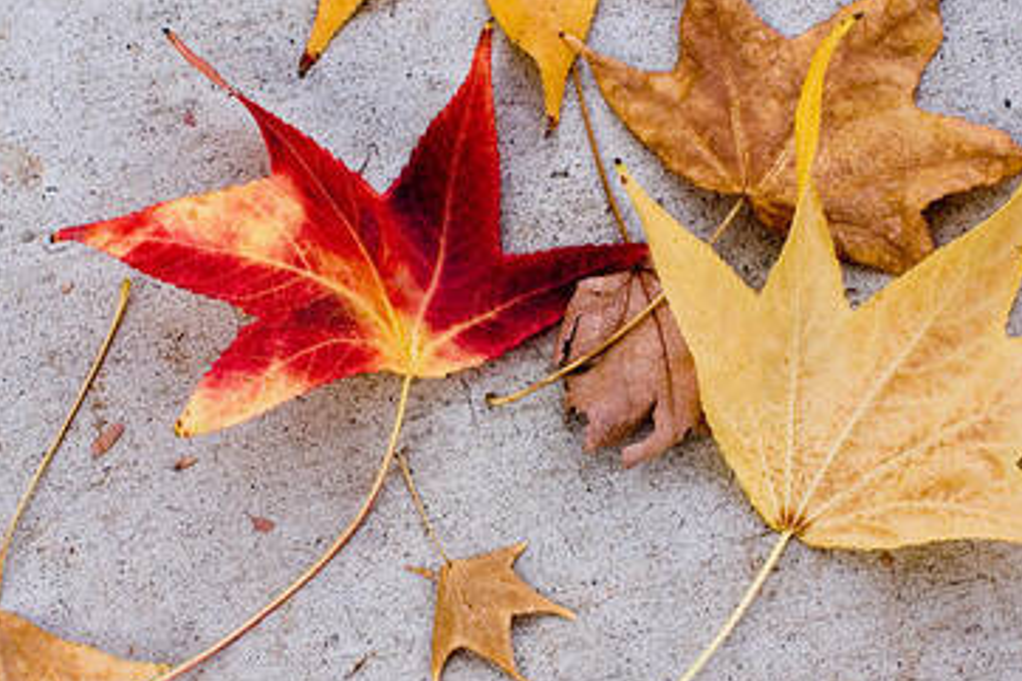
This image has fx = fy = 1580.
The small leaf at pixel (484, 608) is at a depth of 34 centimetres.
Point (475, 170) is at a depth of 32 centimetres.
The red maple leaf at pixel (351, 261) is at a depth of 32 centimetres.
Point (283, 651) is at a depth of 35 centimetres.
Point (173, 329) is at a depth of 36 centimetres.
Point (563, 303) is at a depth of 34 centimetres.
